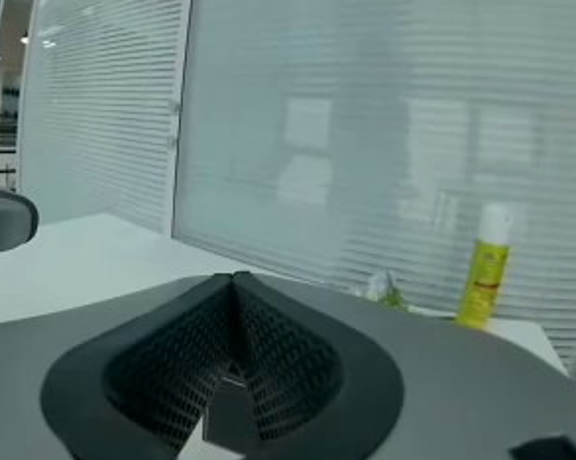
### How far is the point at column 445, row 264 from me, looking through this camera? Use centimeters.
60.2

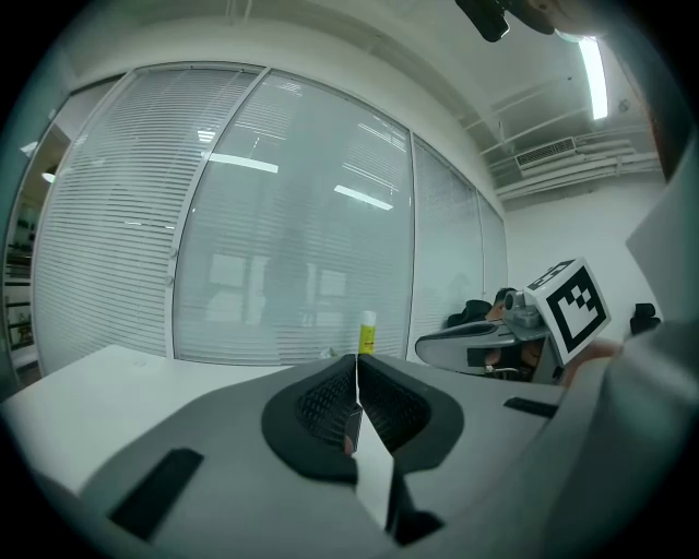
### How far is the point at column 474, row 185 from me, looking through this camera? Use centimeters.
150.1

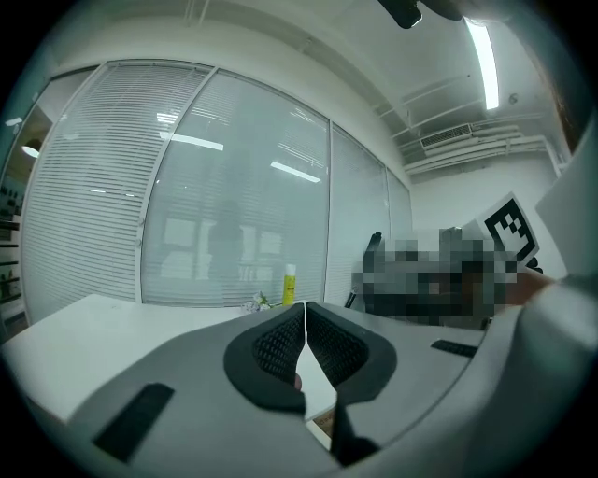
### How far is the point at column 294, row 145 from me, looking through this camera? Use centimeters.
90.1

